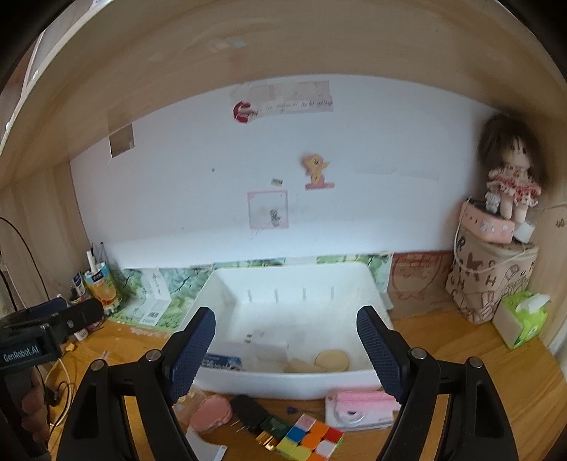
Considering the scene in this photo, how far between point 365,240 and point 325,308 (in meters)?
0.160

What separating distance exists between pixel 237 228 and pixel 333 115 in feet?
0.886

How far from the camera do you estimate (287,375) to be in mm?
223

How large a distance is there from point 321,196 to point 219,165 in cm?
19.1

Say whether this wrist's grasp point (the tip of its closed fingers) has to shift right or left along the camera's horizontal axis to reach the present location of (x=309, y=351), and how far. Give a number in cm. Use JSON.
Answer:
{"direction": "right", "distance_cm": 3.6}

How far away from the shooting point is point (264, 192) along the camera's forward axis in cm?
37.6

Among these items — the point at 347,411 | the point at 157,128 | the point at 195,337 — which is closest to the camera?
the point at 195,337

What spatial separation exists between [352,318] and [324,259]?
13.0 cm

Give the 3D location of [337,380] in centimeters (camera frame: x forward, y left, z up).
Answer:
(22.2, -5.9, -15.3)

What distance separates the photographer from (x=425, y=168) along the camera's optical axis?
1.081ft

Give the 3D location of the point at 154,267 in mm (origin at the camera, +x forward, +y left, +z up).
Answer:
(465, 326, -40)

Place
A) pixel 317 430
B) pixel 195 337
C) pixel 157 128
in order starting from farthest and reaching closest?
pixel 157 128 > pixel 317 430 > pixel 195 337

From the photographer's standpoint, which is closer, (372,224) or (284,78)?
(284,78)

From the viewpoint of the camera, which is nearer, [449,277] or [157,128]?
[157,128]

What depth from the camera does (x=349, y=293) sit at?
0.449 m

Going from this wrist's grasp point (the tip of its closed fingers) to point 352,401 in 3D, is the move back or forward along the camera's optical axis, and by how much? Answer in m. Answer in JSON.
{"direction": "forward", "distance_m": 0.081}

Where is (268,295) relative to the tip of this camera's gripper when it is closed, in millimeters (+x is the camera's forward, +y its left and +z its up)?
(337, 42, -61)

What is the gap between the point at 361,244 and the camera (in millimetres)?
407

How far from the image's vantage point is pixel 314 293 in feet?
1.495

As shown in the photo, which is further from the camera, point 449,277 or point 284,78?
point 449,277

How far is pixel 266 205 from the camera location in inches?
15.23

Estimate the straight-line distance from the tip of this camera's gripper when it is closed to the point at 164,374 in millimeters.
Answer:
82

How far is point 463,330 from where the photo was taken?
0.307m

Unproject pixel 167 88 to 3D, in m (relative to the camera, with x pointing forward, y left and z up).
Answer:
(0.284, 0.230, 0.312)

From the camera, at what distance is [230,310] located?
0.457 m

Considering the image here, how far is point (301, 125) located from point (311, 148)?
0.043 meters

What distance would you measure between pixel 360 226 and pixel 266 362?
11.55 inches
